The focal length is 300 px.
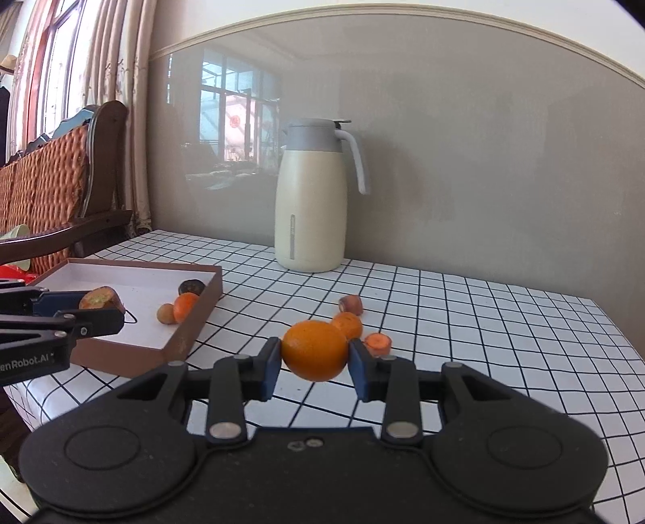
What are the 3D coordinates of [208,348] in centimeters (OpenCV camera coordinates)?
(-12.4, 8.5, 32.8)

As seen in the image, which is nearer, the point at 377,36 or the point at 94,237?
the point at 377,36

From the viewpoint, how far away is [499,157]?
0.476 metres

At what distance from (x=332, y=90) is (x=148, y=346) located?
57.4 centimetres

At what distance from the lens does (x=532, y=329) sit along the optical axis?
37.2 cm

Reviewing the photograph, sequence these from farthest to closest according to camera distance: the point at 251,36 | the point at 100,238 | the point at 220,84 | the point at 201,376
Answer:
the point at 100,238
the point at 220,84
the point at 251,36
the point at 201,376

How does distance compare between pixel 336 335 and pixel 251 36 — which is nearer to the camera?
pixel 336 335

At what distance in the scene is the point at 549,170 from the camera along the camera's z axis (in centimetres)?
44.1

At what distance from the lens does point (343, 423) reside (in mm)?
240

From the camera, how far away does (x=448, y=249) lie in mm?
575

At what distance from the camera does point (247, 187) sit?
0.687 metres

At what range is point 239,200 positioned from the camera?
705 millimetres

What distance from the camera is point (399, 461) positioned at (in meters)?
0.048

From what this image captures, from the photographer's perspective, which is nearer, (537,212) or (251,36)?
(537,212)

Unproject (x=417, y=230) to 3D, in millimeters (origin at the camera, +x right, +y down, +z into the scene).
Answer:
(209, -90, 585)

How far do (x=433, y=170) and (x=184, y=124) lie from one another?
2.087ft

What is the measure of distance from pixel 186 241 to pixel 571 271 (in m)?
0.910

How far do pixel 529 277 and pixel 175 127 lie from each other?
0.959 meters

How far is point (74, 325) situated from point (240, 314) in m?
0.279

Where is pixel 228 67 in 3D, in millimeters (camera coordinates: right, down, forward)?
(-212, -511, 594)

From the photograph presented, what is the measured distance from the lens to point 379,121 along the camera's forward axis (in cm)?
53.7

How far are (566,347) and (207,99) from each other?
912mm

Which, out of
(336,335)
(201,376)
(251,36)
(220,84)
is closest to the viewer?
(201,376)
